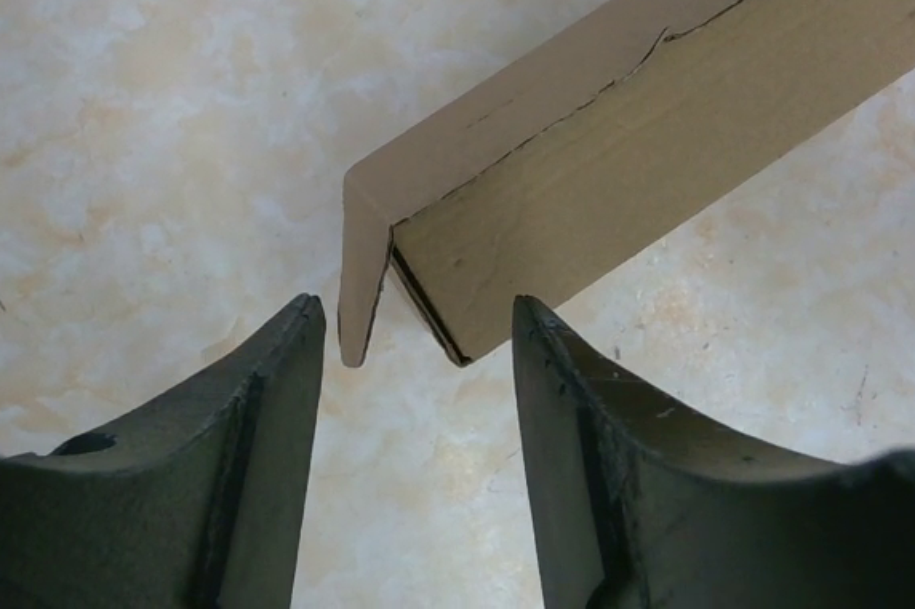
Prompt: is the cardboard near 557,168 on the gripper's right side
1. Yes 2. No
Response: 1. Yes

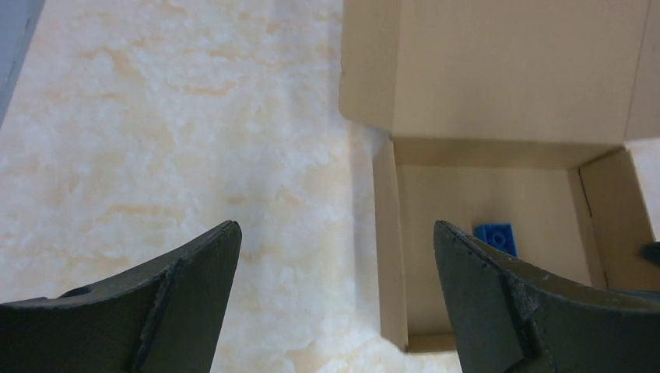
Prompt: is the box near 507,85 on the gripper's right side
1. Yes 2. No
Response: 1. Yes

